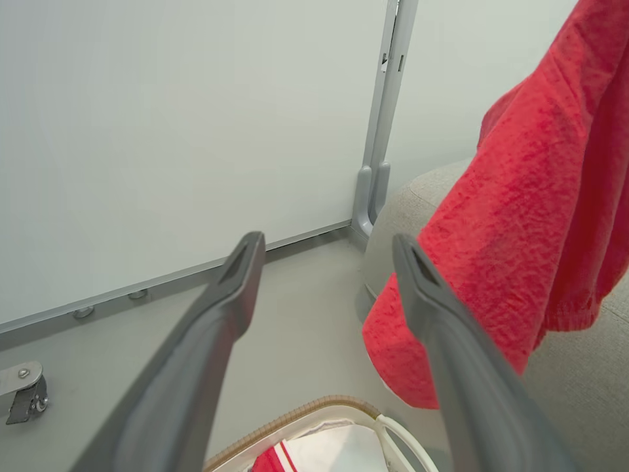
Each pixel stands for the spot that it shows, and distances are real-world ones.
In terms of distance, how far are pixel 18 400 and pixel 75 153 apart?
0.383 metres

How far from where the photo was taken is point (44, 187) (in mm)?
467

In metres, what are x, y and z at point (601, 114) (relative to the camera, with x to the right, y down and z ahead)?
(0.129, -0.055, 0.134)

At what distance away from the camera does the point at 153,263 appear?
0.638 metres

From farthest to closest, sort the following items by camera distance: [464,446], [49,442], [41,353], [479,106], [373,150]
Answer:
[479,106], [373,150], [41,353], [49,442], [464,446]

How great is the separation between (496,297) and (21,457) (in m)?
0.669

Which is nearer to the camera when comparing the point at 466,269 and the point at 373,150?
the point at 466,269

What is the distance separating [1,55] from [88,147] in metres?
0.146

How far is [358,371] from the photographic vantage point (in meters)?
0.609

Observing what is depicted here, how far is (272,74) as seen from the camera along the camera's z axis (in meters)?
0.565

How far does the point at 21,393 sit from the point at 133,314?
22.6 centimetres

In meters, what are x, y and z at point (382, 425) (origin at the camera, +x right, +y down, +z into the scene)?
(0.084, 0.233, 0.393)

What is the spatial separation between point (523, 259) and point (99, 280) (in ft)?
2.215

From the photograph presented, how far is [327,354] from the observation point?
63.3 centimetres

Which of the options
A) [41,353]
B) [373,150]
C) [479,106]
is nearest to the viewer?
[41,353]

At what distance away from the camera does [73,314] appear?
662mm

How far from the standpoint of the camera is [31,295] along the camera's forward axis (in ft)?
1.768

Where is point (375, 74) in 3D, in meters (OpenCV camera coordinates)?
(0.138, -0.361, 0.690)

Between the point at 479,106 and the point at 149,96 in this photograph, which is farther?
the point at 479,106

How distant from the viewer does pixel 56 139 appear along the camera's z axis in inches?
17.50

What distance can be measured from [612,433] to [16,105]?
81.8 cm

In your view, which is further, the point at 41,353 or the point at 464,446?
the point at 41,353

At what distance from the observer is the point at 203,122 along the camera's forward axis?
54.5cm
